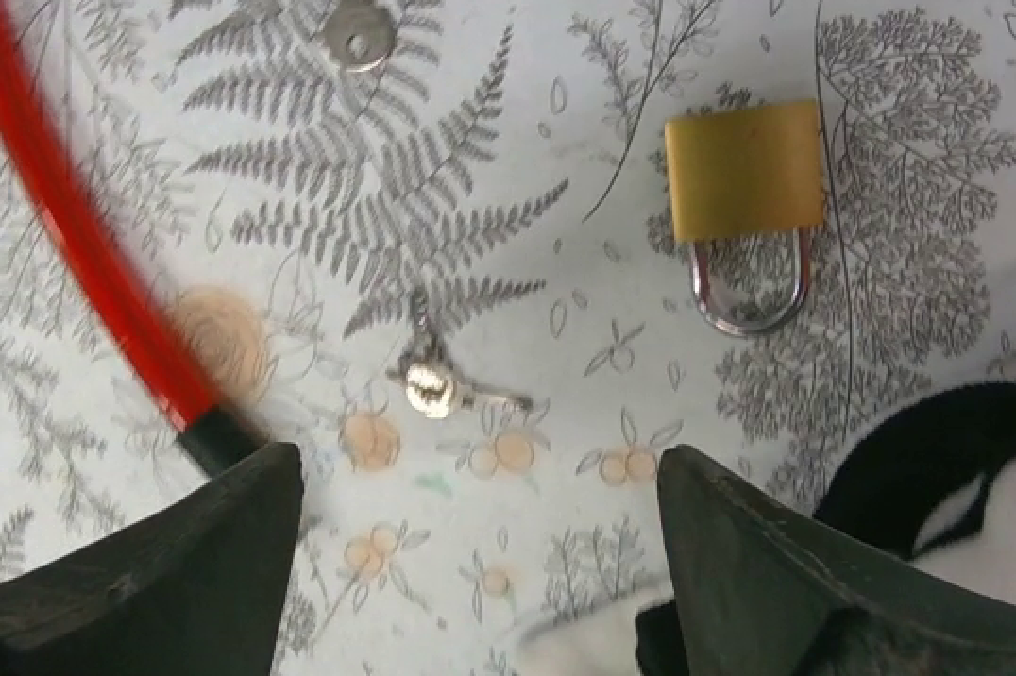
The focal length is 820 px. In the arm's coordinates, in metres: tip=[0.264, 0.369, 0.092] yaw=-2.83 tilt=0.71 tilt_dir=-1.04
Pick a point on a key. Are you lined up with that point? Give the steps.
Key: pixel (355, 31)
Going straight down, the gripper lands at: (539, 368)
Offset right in the picture ≈ -0.051 m
Offset up in the picture ≈ 0.094 m
Picture right, in the arm's axes = (cos(yaw), sin(yaw)) = (cos(-2.83), sin(-2.83)) = (-0.952, -0.307)
Picture up, in the arm's axes = (-sin(yaw), cos(yaw)) = (0.307, -0.952)
Move = offset right · picture right + offset up · picture up = -0.051 · (-0.952, -0.307) + 0.094 · (0.307, -0.952) = (0.077, -0.074) m
Target = tip + move = (0.264, 0.369) + (0.077, -0.074) = (0.341, 0.295) m
Distance to move = √(0.077² + (-0.074)²) = 0.107 m
Lined up (within 0.02 m)? 0.107 ≥ 0.02, so no
